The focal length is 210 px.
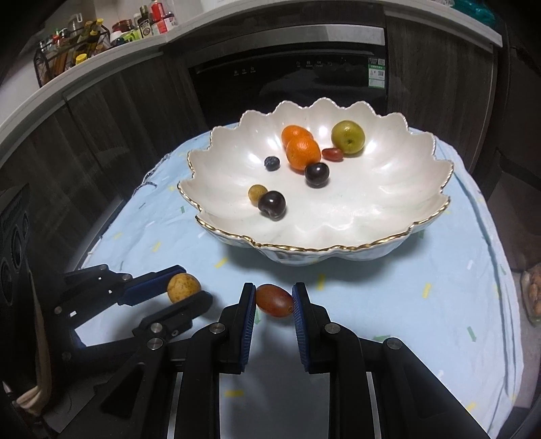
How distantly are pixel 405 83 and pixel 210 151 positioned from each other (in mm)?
499

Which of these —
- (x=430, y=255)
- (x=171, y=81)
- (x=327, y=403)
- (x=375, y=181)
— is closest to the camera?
(x=327, y=403)

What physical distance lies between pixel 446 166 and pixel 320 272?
159 mm

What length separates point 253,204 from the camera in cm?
22.9

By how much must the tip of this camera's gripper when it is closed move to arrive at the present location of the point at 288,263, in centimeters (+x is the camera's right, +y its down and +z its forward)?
(0.9, -1.6, 0.8)

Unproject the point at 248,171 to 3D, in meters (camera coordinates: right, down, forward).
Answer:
(-0.034, -0.083, 0.273)

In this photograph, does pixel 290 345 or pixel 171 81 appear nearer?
pixel 290 345

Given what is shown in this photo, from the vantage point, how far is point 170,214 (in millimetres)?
261

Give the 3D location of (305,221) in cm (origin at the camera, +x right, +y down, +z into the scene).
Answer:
(3.1, -1.1, 20.5)

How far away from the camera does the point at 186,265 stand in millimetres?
204

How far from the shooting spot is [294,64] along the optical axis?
41.1 centimetres

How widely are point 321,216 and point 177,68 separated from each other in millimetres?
707

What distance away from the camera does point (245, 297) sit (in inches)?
4.10

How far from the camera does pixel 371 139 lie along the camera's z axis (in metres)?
0.25

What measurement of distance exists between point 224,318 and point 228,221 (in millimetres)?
117

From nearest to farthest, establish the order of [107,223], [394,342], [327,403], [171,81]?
[394,342]
[327,403]
[107,223]
[171,81]

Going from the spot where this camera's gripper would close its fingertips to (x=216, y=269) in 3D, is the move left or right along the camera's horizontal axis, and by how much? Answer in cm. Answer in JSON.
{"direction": "left", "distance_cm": 5.6}

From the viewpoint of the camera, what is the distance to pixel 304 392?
11.4 centimetres

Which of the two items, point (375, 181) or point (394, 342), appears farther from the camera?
point (375, 181)

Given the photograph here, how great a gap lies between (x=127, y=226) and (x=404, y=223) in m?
0.35

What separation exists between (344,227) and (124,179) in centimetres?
56.1

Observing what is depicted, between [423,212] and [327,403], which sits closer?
[327,403]

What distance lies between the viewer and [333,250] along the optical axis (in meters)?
0.12

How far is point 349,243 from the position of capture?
16.9 cm

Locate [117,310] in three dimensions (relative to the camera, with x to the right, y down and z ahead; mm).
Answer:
(-177, 89, 176)

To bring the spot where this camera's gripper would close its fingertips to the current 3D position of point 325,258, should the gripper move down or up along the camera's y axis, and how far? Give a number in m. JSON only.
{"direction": "up", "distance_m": 0.020}

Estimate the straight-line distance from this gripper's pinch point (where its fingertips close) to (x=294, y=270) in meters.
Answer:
0.05
